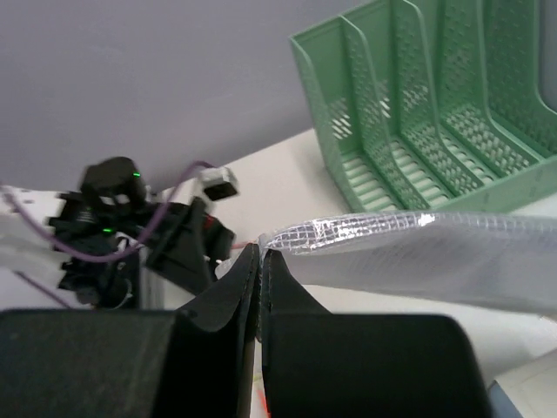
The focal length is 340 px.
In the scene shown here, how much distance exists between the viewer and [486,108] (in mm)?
526

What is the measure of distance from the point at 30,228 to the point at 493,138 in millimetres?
702

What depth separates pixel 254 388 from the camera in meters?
0.065

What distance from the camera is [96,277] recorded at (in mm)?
533

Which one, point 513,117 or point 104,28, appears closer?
point 513,117

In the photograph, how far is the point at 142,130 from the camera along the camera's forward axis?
2.435 ft

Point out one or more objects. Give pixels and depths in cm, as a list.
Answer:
- pouch (419, 252): 15.4 cm

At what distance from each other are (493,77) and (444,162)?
15.5 cm

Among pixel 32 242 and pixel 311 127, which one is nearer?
pixel 32 242

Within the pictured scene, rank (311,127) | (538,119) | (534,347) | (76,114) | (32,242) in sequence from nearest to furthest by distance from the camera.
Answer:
(534,347) < (32,242) < (538,119) < (76,114) < (311,127)

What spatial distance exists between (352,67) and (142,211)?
38.3 cm

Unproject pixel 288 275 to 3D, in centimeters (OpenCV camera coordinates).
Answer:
(0.3, 1.9, 10.5)

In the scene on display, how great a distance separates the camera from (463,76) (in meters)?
0.530

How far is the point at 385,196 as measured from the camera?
0.609 m

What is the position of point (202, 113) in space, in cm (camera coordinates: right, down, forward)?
(-16.9, -22.2, 75.2)

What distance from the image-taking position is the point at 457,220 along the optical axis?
14.8cm

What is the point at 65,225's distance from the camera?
435 mm
